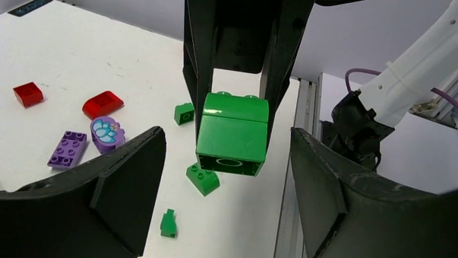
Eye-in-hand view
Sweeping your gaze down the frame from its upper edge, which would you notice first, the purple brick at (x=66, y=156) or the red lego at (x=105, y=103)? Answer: the red lego
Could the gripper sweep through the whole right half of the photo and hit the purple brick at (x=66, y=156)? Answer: no
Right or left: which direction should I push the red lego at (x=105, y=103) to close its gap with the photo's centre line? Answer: right
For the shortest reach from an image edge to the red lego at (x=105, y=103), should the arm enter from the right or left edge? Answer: left
